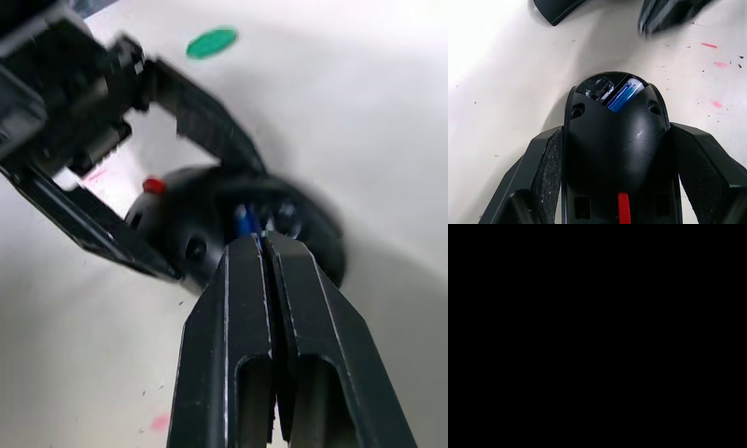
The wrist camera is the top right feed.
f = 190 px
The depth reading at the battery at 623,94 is 101 millimetres.
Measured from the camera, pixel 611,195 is 81 millimetres away.
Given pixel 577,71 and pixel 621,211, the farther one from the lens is pixel 577,71.
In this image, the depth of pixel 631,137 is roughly 89 millimetres.
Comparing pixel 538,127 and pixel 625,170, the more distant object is pixel 538,127.
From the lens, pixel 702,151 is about 66 millimetres away.
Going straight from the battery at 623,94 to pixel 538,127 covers 72 millimetres.
